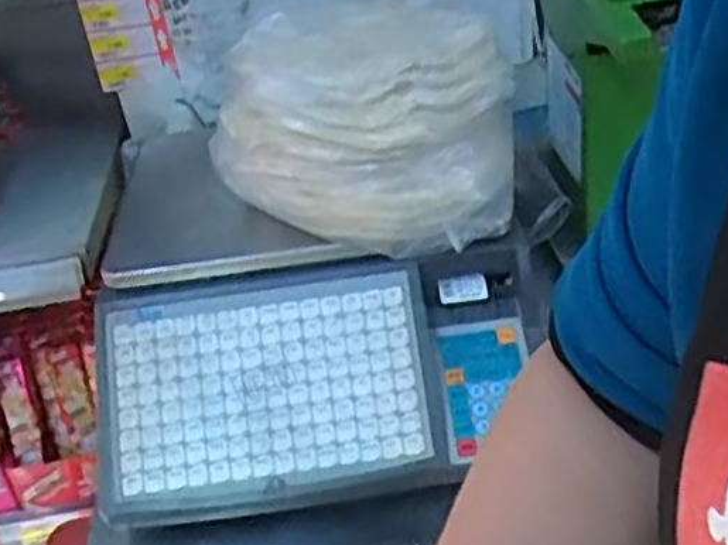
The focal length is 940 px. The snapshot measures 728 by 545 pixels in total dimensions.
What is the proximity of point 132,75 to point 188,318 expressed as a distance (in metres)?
0.549

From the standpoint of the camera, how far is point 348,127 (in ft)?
2.273

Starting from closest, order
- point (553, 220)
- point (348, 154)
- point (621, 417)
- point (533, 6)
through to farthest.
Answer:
point (621, 417)
point (348, 154)
point (553, 220)
point (533, 6)

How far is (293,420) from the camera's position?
2.339 ft

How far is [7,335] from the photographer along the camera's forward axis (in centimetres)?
111.6

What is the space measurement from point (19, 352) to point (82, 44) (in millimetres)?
598

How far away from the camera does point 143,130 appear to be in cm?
117.5

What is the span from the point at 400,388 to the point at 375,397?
2.0 centimetres

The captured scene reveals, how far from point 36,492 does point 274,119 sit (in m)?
0.673

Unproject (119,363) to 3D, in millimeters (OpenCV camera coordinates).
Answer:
(-187, 70, 727)

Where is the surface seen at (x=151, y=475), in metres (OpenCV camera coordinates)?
(-0.157, 0.150, 0.704)

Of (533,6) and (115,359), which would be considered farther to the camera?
(533,6)

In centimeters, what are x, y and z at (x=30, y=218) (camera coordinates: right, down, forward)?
(-37.6, -6.1, 107.2)

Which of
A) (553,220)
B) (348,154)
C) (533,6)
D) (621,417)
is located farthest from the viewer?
(533,6)

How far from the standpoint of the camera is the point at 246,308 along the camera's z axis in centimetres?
73.9

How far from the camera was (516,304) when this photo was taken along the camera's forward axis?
767 millimetres

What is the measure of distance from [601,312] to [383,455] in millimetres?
373

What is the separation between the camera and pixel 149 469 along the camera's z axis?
70.6 cm

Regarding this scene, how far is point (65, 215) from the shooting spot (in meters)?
1.088

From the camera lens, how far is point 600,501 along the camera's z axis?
36.2cm

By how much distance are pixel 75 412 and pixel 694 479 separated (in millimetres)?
1033

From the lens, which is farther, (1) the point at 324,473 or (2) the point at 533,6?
(2) the point at 533,6
